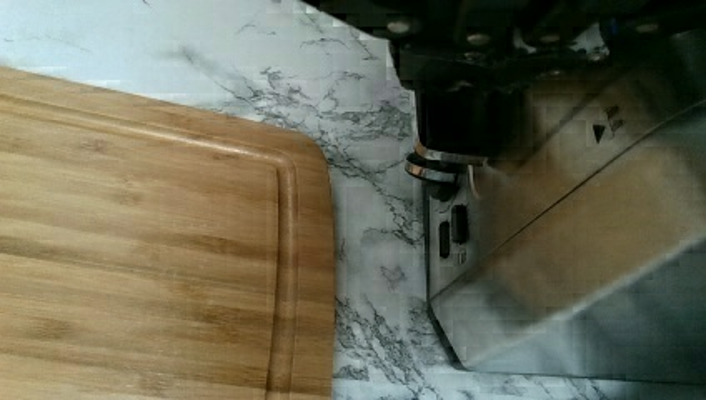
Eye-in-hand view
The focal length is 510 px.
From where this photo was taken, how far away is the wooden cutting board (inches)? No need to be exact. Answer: Somewhere near 8 inches.
